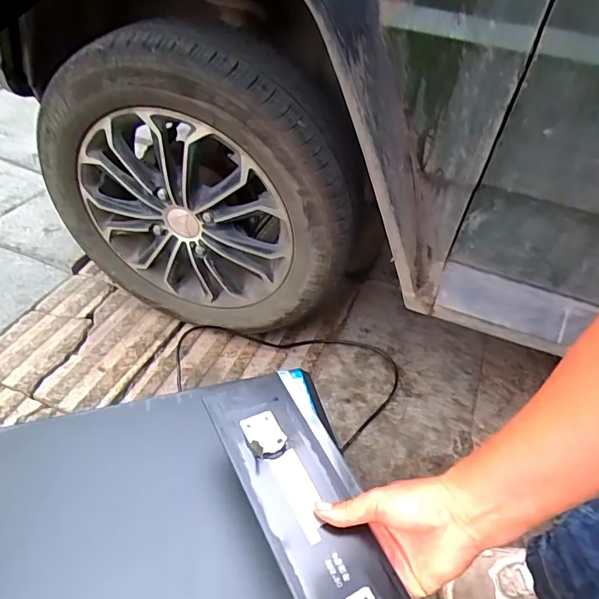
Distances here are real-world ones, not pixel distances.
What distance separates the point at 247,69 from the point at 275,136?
10.9 centimetres

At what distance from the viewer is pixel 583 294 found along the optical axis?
0.71 meters

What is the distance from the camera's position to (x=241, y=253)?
82.2 cm

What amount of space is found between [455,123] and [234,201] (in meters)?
0.36

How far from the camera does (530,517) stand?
315 mm

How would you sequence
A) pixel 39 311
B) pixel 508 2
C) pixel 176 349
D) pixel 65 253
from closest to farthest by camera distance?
pixel 508 2
pixel 176 349
pixel 39 311
pixel 65 253

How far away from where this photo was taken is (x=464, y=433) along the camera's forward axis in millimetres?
863

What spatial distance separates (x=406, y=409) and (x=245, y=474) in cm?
56.4

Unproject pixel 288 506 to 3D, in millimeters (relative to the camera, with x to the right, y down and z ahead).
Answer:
(-9, 169, 384)

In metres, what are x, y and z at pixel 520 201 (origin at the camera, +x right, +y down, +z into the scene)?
(0.297, -0.132, 0.633)

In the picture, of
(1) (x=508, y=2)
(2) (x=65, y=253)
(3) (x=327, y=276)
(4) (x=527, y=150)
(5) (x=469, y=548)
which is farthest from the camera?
(2) (x=65, y=253)

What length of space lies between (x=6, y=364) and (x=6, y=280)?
308 millimetres

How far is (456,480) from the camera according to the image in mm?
344

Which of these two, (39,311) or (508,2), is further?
(39,311)

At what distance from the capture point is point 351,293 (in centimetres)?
108.3

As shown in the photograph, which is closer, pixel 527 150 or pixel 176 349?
pixel 527 150

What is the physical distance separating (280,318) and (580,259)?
49.4 cm

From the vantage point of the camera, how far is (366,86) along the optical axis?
0.57 m

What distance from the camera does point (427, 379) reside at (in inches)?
37.51

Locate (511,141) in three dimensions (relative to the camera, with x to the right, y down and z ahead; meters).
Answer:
(0.258, -0.193, 0.574)

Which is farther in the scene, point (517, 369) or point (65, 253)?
point (65, 253)

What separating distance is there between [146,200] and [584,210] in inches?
26.47

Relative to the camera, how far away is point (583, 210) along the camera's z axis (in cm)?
61.2
